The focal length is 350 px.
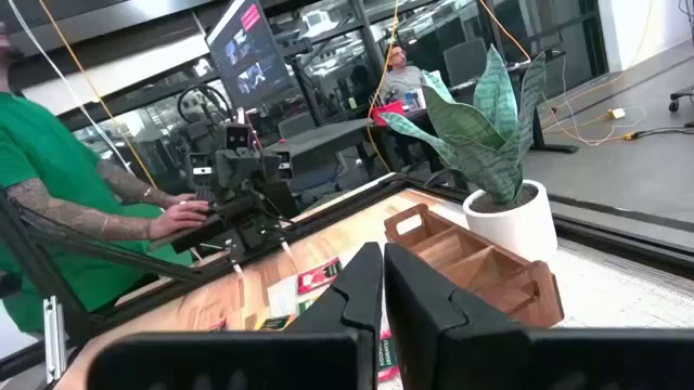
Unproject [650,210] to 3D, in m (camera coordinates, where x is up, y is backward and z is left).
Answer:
(-0.075, -1.858, -1.585)

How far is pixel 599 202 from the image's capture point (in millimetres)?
2113

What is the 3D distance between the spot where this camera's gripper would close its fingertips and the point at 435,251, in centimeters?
34.7

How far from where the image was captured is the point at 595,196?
2.191m

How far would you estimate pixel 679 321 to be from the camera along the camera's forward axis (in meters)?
0.270

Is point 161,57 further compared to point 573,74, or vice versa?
point 573,74

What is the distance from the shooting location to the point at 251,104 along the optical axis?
1.342 metres

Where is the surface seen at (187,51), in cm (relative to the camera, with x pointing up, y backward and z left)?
(145.1, -346.1, 167.2)

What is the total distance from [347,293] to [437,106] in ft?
1.125

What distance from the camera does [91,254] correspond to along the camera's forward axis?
2.150ft

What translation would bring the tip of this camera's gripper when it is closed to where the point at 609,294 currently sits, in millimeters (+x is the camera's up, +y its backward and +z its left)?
(-71, -207, -223)

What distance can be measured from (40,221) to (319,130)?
96.4cm

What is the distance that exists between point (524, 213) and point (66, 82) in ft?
13.684

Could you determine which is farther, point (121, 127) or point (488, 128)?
point (121, 127)

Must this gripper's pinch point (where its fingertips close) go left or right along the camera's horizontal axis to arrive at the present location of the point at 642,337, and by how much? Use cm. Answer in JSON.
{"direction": "right", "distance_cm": 1.8}

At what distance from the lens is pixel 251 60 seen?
4.009 ft

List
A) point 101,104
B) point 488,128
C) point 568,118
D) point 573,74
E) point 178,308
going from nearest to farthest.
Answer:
point 488,128 → point 178,308 → point 101,104 → point 568,118 → point 573,74

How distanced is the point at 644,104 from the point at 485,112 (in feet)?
13.299

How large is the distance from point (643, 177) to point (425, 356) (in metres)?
2.784

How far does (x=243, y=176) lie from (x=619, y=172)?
8.705 ft

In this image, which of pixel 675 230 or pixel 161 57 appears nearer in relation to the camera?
pixel 675 230

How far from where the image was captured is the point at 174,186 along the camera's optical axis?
138.34 inches

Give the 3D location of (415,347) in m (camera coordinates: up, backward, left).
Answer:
(-0.031, -0.072, -0.013)

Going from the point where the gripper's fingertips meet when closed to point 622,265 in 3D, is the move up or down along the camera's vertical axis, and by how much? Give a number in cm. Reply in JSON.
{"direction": "down", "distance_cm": 5.0}

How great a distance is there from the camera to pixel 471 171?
37.4 cm

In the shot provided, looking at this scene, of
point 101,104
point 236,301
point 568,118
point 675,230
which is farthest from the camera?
point 568,118

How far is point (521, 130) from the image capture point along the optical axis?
356 mm
